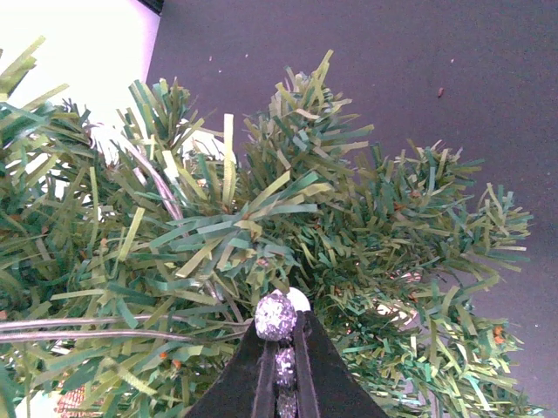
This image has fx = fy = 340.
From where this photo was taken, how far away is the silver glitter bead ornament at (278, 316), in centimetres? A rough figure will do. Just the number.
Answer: 7
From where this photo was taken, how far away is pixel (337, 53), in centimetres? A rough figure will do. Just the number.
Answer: 45
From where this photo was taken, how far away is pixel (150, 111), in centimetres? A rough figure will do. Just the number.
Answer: 11
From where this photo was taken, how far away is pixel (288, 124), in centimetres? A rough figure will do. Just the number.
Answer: 11
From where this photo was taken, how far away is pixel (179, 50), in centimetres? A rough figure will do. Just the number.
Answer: 65
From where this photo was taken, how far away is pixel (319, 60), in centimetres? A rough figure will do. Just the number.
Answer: 46
